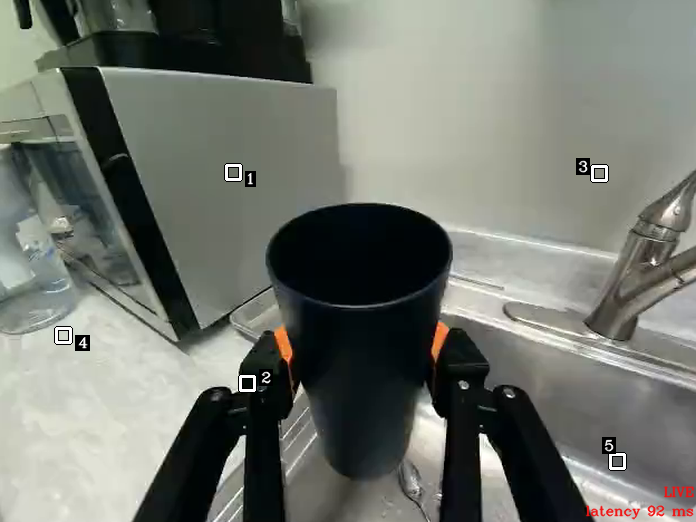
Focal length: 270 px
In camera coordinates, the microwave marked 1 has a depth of 13.7 in.
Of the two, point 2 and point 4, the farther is point 4.
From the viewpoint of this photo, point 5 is 13.1 in away.
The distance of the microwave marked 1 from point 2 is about 11.8 in.
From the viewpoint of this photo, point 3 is 14.7 in away.
